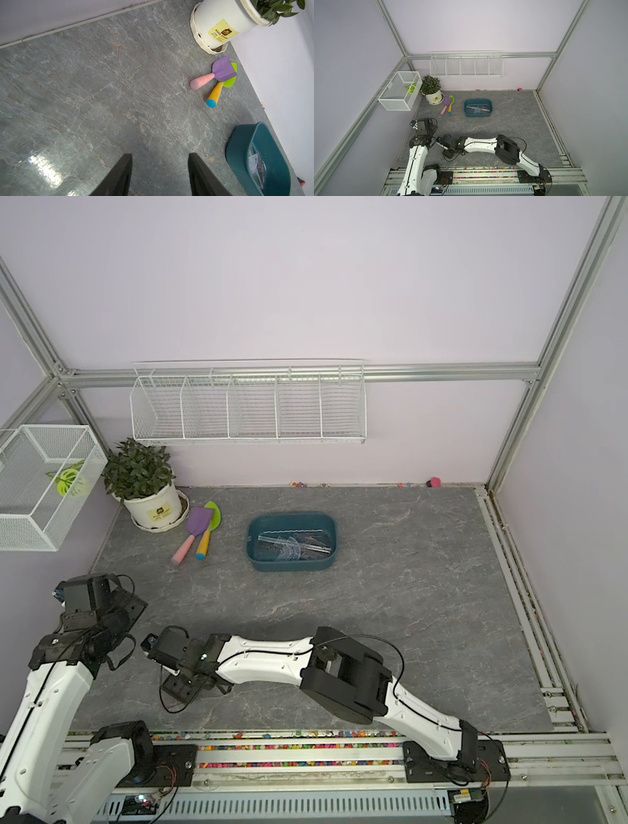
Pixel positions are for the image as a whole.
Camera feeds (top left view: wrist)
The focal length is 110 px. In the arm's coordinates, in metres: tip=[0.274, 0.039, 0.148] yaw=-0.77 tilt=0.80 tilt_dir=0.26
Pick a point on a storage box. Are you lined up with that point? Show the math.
Storage box: pixel (237, 152)
Where the gripper would land, going straight down: (124, 137)
Gap right in the image ~ 0.292 m
Gap up in the image ~ -0.051 m
Image right, in the arm's axes = (cos(yaw), sin(yaw)) = (cos(-0.77), sin(-0.77)) = (0.718, -0.696)
Image up, in the arm's axes = (-sin(yaw), cos(yaw)) = (0.696, 0.718)
Move = gap right * image right + gap up * image up = 0.292 * (0.718, -0.696) + (-0.051) * (0.696, 0.718) = (0.174, -0.240) m
New position = tip + move = (0.274, 0.039) + (0.174, -0.240) = (0.448, -0.201) m
Length of the move = sqrt(0.174**2 + (-0.240)**2) = 0.296 m
Lined up (within 0.02 m)? 0.296 >= 0.02, so no
